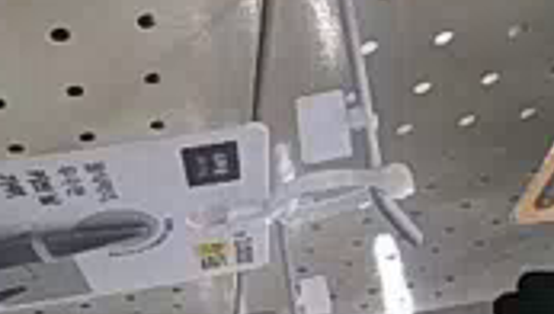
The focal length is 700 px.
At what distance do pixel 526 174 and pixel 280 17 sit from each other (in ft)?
0.676

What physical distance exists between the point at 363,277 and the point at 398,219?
302mm

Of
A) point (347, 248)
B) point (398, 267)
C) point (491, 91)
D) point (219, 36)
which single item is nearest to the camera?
point (219, 36)

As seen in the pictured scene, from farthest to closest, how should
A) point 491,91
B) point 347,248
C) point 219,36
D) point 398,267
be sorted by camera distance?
point 398,267
point 347,248
point 491,91
point 219,36

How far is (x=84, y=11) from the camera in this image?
0.222 meters

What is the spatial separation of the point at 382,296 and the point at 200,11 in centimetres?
33.1

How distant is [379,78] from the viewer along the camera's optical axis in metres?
0.290

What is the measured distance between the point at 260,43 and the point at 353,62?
7.0 cm

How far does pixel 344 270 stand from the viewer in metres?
0.458

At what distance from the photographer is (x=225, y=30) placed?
246mm

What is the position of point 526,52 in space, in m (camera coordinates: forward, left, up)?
(0.299, -0.097, 0.040)

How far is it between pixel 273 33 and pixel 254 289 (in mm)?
240

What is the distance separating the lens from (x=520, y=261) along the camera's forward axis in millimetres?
513

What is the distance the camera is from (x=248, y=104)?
0.934ft

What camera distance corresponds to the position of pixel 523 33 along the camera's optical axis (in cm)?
28.8

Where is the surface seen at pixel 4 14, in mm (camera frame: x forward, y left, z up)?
(215, 85, 45)

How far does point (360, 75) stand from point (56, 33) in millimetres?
101

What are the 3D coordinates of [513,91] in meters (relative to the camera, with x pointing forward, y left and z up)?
(0.321, -0.100, 0.027)

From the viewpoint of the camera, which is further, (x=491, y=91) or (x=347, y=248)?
(x=347, y=248)

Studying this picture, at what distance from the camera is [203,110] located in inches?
11.03

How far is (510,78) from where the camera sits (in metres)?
0.313
